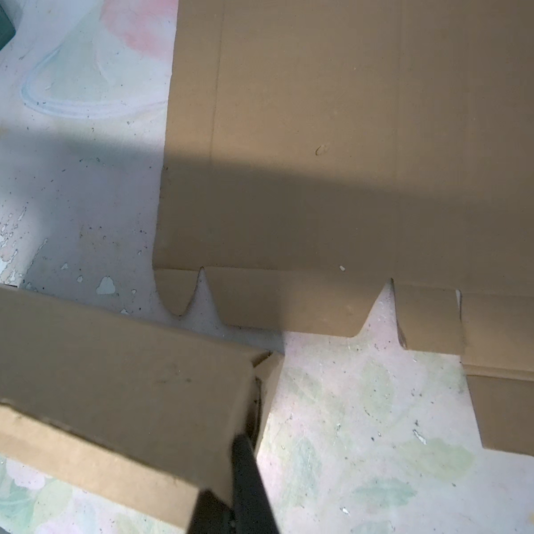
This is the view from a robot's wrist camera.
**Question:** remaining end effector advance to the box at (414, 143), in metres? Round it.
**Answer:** 0.21 metres.

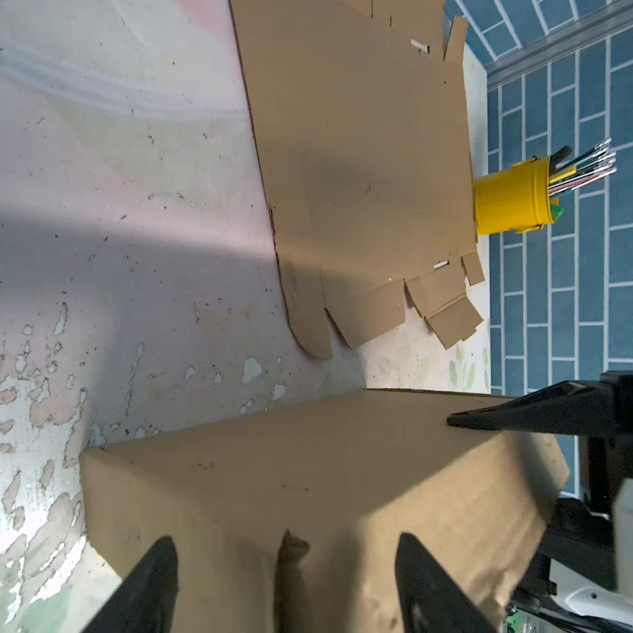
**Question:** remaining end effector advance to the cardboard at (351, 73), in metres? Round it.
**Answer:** 0.39 metres.

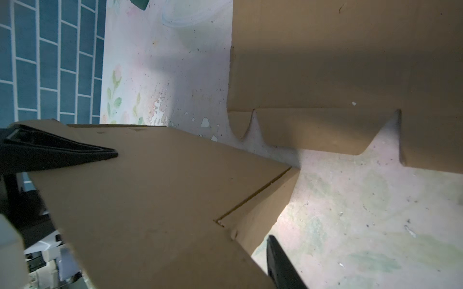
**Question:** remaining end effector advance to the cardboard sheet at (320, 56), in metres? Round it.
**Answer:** 0.16 metres.

